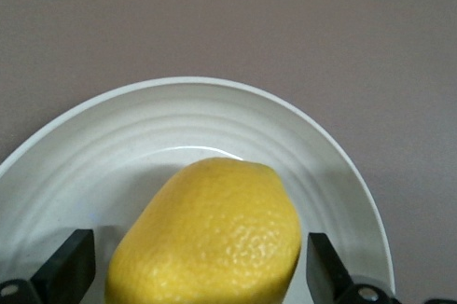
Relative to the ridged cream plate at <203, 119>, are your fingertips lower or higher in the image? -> lower
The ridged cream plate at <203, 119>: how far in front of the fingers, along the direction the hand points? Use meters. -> 0.013 meters
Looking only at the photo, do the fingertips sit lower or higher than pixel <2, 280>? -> higher
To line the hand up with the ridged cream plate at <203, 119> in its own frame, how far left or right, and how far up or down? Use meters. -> right by 0.001 meters and up by 0.058 meters
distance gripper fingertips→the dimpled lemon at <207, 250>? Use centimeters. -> 5.2 centimeters
